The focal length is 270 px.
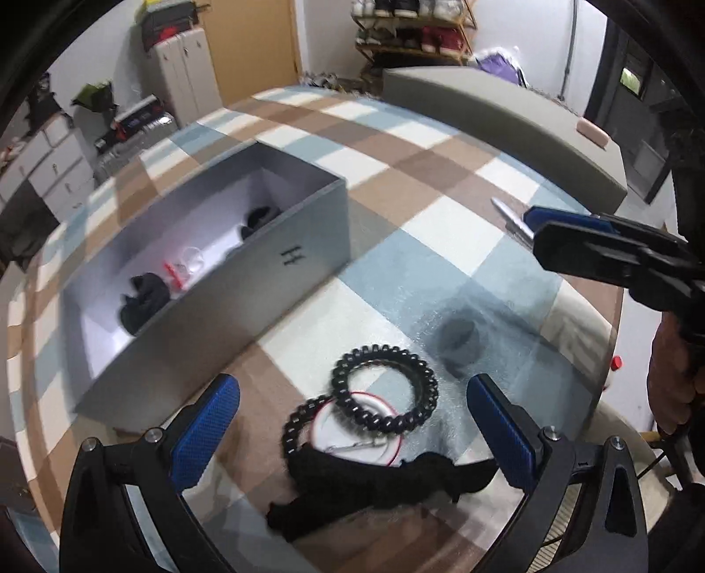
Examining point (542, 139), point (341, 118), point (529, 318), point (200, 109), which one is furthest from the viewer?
point (200, 109)

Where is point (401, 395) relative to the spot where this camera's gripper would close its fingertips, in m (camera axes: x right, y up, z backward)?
(0.026, -0.015, -0.005)

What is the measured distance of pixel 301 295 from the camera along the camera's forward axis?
0.534ft

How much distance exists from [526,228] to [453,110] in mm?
344

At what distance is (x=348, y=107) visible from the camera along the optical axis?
340 millimetres

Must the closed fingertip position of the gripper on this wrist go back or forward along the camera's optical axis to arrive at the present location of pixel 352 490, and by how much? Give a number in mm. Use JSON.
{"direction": "back", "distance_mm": 36}

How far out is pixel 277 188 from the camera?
0.605ft

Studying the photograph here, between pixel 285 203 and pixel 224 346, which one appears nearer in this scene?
pixel 224 346

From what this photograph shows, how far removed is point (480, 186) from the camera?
22.8cm

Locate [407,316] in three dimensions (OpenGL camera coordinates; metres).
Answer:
(0.032, -0.009, -0.159)

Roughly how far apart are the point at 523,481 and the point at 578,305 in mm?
170

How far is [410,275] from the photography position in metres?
0.174

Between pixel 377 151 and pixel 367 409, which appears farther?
pixel 377 151

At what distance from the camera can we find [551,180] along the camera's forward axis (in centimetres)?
25.8

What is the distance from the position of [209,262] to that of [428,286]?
6.25 inches

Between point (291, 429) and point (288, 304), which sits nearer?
point (291, 429)

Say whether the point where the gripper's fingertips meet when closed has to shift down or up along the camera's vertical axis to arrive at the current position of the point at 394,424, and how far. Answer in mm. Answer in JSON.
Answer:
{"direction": "down", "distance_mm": 18}

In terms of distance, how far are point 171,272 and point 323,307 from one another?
113 millimetres

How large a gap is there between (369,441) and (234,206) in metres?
0.185

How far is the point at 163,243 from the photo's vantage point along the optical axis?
156 mm

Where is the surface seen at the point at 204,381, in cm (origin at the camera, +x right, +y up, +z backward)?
(-8.7, -4.7, -13.7)

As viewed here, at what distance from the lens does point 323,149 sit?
0.265 m

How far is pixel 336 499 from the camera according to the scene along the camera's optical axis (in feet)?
0.311

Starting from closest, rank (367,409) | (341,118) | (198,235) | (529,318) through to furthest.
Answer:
(367,409)
(529,318)
(198,235)
(341,118)

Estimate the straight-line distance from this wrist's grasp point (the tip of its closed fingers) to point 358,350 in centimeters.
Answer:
1.3

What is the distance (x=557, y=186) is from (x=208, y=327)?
398mm

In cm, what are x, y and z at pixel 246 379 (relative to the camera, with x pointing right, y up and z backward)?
(-6.0, -4.4, -14.1)
